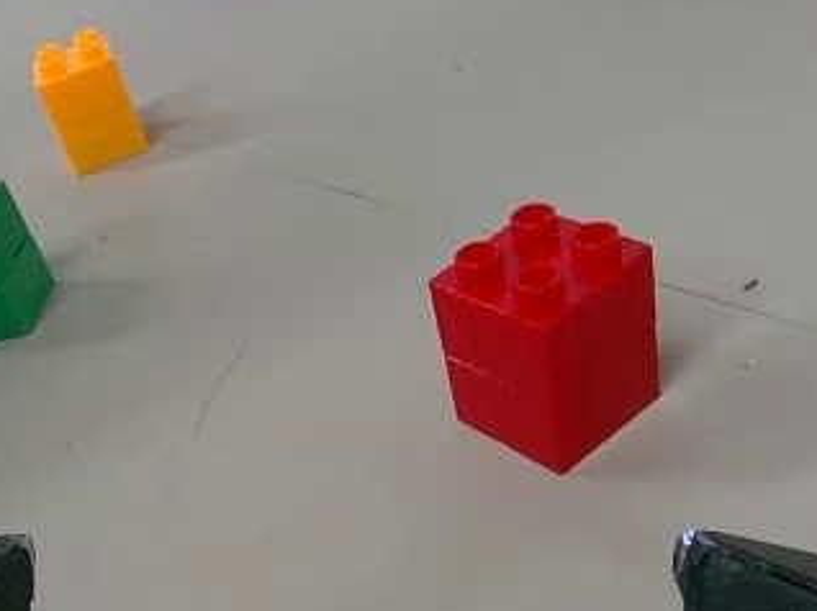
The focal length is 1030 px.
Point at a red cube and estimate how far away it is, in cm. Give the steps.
Position in the image: (543, 306)
Opposite edges: (539, 203), (553, 467)
Size in pixels = √((553 - 539)² + (467 - 203)²) = 264 px
True size ≈ 5.0 cm
Depth = focal length · true size / size in pixels = 1030 · 5.0 / 264 = 19.5 cm
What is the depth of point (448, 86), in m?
0.344
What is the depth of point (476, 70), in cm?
34.7
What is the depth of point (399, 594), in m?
0.183
